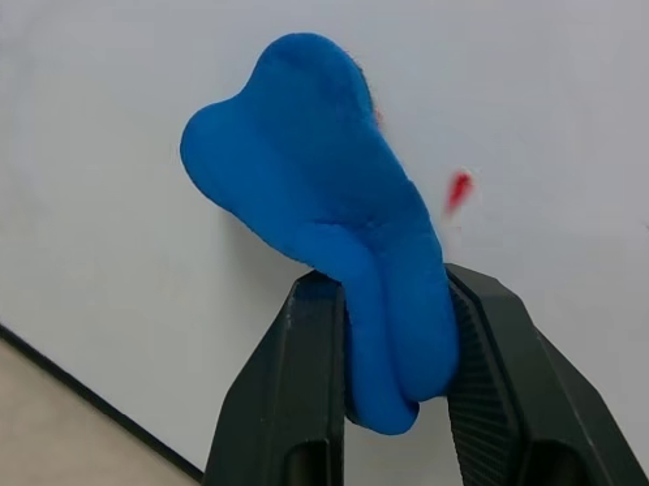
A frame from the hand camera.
The blue eraser at column 330, row 220 and the surface at column 244, row 163 are 2 cm apart.
Of the blue eraser at column 330, row 220 and the surface at column 34, row 48, the one nearer the lens is the blue eraser at column 330, row 220.
From the lens, the drawings at column 456, row 188 is about 11 cm away.
Between the surface at column 297, row 351 and the surface at column 190, row 143, the one closer to the camera is the surface at column 297, row 351.
Going straight from the surface at column 190, row 143 to the drawings at column 456, row 188 covers 6 cm.
From the surface at column 463, row 287 to the surface at column 34, row 48 it is 12 cm.
The actual distance between the surface at column 297, row 351 and the surface at column 417, row 223 is close to 3 cm.
The range from the camera to the surface at column 463, row 287 is 8 cm.
